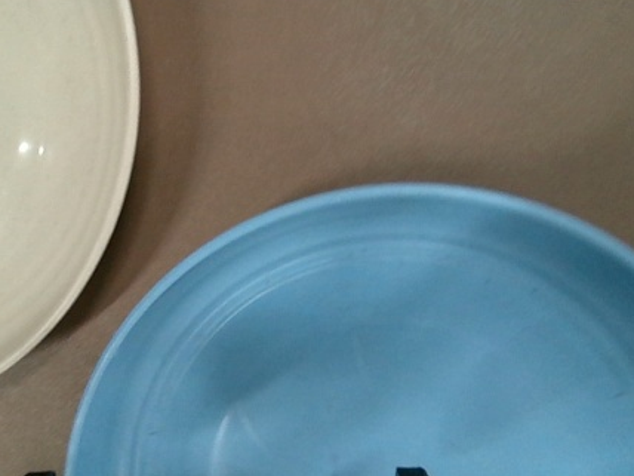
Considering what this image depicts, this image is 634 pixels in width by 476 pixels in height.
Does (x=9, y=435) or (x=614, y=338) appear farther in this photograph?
(x=9, y=435)

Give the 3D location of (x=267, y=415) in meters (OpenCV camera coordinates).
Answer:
(-0.016, 0.057, 0.181)

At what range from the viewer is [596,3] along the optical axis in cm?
17.6

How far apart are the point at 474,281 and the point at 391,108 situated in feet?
0.188

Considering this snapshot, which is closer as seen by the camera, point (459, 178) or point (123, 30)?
point (123, 30)

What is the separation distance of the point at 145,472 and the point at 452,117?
14.8 centimetres

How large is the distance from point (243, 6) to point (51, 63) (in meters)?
0.063

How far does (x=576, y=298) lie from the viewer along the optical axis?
168 millimetres

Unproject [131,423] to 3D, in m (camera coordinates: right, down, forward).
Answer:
(-0.059, 0.059, 0.174)

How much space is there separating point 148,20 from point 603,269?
0.152m

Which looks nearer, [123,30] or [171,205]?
[123,30]

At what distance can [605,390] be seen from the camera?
174mm

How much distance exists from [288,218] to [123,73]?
6.2cm

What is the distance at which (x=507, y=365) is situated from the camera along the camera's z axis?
17.7cm

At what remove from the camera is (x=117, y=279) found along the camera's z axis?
18.5 cm

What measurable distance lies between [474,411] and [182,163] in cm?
12.0

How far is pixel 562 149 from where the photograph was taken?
0.587 ft

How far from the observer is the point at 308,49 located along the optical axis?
0.179 metres

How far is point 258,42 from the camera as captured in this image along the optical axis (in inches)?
7.07

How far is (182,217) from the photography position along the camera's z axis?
18.3 cm

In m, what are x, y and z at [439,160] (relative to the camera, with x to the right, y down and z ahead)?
(0.037, -0.023, 0.180)
